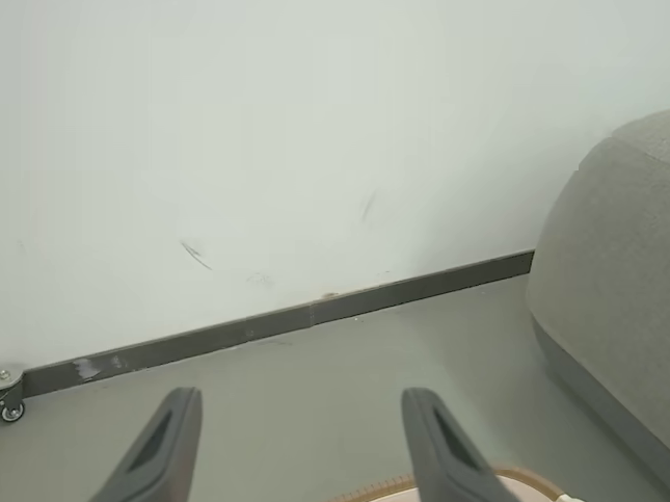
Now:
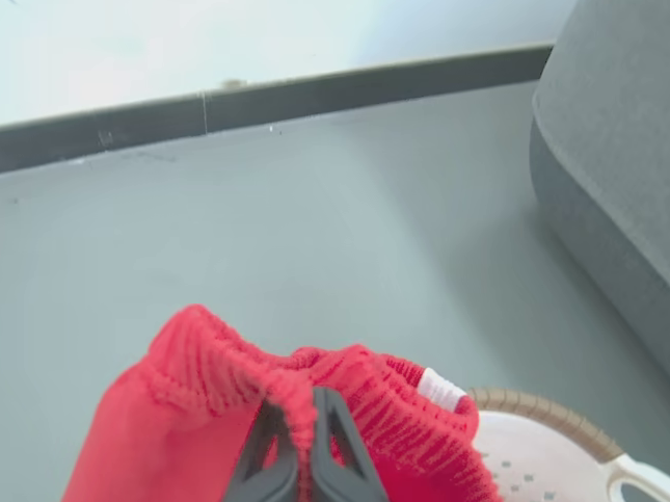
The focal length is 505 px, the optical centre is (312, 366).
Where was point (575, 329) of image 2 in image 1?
[584, 443]
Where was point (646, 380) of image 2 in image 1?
[643, 478]
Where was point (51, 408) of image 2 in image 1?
[222, 501]
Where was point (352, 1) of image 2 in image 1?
[404, 241]
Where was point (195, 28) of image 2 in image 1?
[307, 267]
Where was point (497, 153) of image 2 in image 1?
[519, 322]
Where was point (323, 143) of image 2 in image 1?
[392, 327]
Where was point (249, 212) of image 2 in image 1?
[343, 375]
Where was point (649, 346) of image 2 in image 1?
[630, 449]
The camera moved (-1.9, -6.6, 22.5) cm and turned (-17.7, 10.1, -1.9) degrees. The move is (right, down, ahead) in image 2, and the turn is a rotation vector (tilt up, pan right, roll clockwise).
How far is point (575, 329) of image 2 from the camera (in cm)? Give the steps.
Match in image 1: (584, 443)
Lens distortion: small
With the camera's turn undone = (584, 443) rotated by (17.7, -10.1, 1.9) degrees = (477, 292)
Disparity in x = 477 − 575 = -98 px
Pixels from centre = 477 − 312 = 165 px
Depth = (focal length × move right − pixels from centre × move ahead) / disparity = (505 × (-1.9) − 165 × 22.5) / (-98) = (-959.5 − 3712.5) / (-98) = -4672 / (-98) = 47.7 cm
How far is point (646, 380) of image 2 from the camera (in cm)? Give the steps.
Match in image 1: (643, 478)
Lens distortion: too large to triangulate
Estimated depth ≈ 46.1 cm
